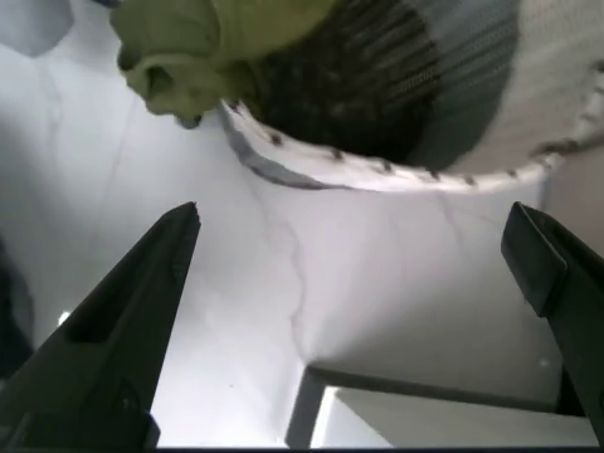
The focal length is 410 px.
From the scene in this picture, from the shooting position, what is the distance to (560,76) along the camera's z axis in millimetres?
438

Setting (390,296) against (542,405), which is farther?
(542,405)

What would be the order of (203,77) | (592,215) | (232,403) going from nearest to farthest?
(203,77)
(232,403)
(592,215)

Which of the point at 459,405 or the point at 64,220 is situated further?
the point at 459,405

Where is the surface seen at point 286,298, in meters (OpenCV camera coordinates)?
(-0.028, 0.133, 0.747)

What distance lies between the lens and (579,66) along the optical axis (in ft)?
1.387

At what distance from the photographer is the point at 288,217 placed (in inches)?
28.98

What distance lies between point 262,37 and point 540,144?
11.01 inches

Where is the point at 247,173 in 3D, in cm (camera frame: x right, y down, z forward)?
(-9.3, -9.2, 70.1)

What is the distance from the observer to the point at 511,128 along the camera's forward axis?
442 millimetres

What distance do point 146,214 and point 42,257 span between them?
157 mm

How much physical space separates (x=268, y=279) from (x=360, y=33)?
0.477 m

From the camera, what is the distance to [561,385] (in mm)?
1061

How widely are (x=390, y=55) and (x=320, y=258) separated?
394mm

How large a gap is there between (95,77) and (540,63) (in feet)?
2.018

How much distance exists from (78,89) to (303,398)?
63.2 centimetres

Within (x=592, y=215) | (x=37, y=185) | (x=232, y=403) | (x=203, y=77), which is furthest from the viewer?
(x=592, y=215)

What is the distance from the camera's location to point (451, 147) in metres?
0.528

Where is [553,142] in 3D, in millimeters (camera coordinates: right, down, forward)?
(231, -77, 359)

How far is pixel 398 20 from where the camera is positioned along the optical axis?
68.3cm

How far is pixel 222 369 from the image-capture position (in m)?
0.714

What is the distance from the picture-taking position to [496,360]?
98.5 centimetres

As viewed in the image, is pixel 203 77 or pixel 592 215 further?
pixel 592 215
